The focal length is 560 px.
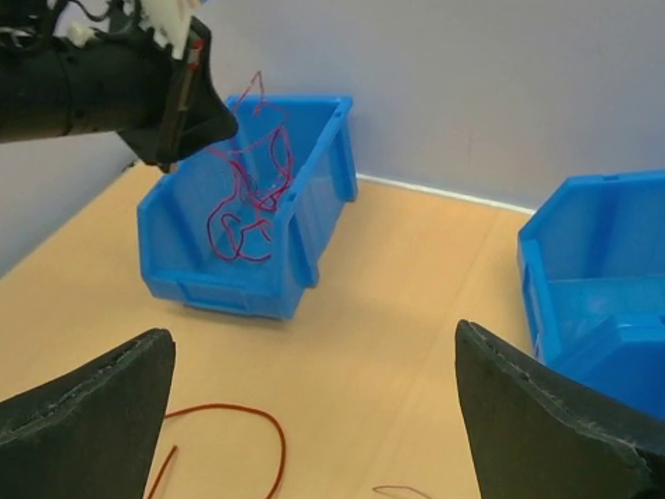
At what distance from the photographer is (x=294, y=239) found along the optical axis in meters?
0.502

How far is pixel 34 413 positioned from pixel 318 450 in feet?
1.202

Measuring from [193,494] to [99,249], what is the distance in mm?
350

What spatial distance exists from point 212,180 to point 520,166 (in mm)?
324

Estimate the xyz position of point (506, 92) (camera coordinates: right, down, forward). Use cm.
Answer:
(16.1, -14.5, 51.7)

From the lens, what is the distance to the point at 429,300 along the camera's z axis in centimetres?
51.8

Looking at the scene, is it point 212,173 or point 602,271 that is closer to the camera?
point 602,271

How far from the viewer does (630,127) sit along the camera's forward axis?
0.480 m

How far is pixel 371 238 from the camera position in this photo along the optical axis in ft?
1.947

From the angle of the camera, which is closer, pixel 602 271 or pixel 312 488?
pixel 312 488

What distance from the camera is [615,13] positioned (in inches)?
16.86

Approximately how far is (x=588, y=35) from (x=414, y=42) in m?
0.155

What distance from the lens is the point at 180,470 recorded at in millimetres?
435

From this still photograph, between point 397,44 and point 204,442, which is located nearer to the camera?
point 204,442

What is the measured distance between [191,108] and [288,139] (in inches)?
10.38

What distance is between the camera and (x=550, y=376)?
104 mm

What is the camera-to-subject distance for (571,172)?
1.762ft

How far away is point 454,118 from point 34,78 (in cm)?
39.5

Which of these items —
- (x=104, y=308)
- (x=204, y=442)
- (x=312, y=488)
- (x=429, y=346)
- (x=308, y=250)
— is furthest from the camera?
(x=104, y=308)

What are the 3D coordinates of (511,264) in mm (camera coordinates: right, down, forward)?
(171, 15, 533)

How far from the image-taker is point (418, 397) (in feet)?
1.466

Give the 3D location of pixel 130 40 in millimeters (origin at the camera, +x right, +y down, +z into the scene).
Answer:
(-120, -124, 332)

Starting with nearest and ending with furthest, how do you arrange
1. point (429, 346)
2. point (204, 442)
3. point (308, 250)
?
1. point (204, 442)
2. point (429, 346)
3. point (308, 250)
